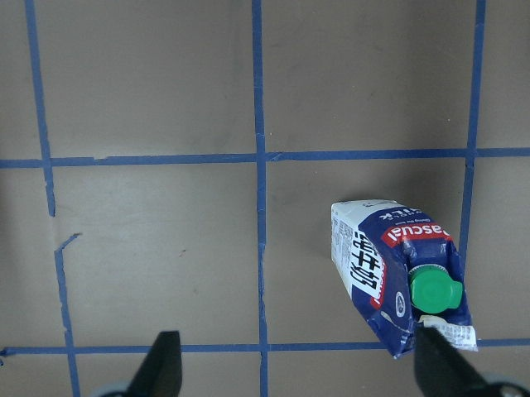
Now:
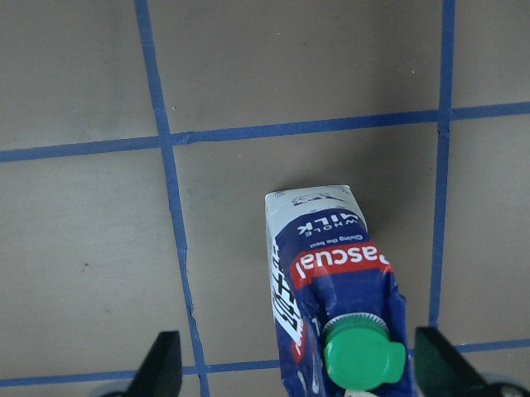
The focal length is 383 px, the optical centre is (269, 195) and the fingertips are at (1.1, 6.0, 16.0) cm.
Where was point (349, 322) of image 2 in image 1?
[426, 268]
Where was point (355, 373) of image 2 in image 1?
[430, 300]
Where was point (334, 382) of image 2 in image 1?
[417, 306]
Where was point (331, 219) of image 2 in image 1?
[404, 211]
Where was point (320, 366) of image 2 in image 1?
[409, 296]
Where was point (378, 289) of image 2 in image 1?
[443, 250]
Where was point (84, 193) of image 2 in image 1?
[192, 193]
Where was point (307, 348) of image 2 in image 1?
[387, 297]
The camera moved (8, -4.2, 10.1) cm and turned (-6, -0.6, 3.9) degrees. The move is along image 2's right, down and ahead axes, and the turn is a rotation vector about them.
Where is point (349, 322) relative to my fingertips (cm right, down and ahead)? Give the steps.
In image 1: (426, 268)
Lens distortion: small
Without the rotation = (426, 268) rotated by (6, 0.6, -3.9) degrees = (432, 217)
Shift in y = 217 − 322 = -105 px
Pixels from centre = 217 − 195 = 22 px
Depth = (focal length × move down − pixels from centre × move ahead) ÷ shift = (383 × (-4.2) − 22 × 10.1) ÷ (-105) = (-1608.6 − 222.2) ÷ (-105) = -1830.8 ÷ (-105) = 17.4 cm
Right of the camera = (x − centre x) × depth ÷ focal length = (349 − 269) × 17.4 ÷ 383 = 3.6 cm
Down from the camera = (y − centre y) × depth ÷ focal length = (322 − 195) × 17.4 ÷ 383 = 5.8 cm
From the fingertips = (right, down, depth) − fingertips = (3.6, 5.8, 17.4) − (1.1, 6.0, 16.0) = (2.5, -0.2, 1.4) cm
If I closed now, would that point be between the fingertips? maybe
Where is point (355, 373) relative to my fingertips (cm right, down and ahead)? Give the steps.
In image 1: (430, 300)
Lens distortion: small
Without the rotation = (430, 300) rotated by (6, 0.6, -3.9) degrees = (437, 247)
Shift in y = 247 − 373 = -126 px
Pixels from centre = 247 − 195 = 52 px
Depth = (focal length × move down − pixels from centre × move ahead) ÷ shift = (383 × (-4.2) − 52 × 10.1) ÷ (-126) = (-1608.6 − 525.2) ÷ (-126) = -2133.8 ÷ (-126) = 16.9 cm
Right of the camera = (x − centre x) × depth ÷ focal length = (355 − 269) × 16.9 ÷ 383 = 3.8 cm
Down from the camera = (y − centre y) × depth ÷ focal length = (373 − 195) × 16.9 ÷ 383 = 7.9 cm
From the fingertips = (right, down, depth) − fingertips = (3.8, 7.9, 16.9) − (1.1, 6.0, 16.0) = (2.7, 1.9, 0.9) cm
If I closed now, would that point be between the fingertips? no
